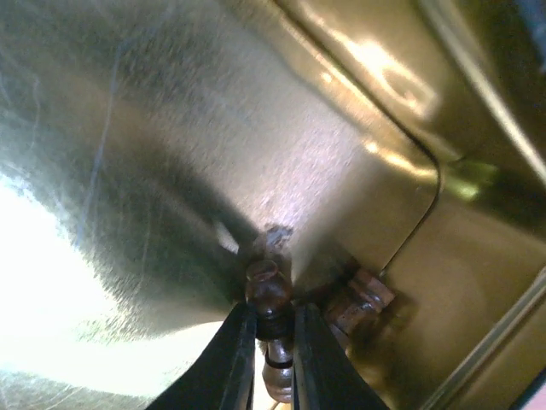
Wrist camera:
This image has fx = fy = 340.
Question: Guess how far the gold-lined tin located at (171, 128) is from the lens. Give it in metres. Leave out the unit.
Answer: 0.074

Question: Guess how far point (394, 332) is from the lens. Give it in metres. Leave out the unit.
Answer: 0.101

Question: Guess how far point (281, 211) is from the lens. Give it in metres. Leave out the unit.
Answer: 0.092

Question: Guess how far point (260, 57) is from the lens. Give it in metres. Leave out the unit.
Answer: 0.074

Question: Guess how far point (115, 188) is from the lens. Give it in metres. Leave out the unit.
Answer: 0.074

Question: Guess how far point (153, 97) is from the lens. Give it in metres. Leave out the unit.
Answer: 0.070

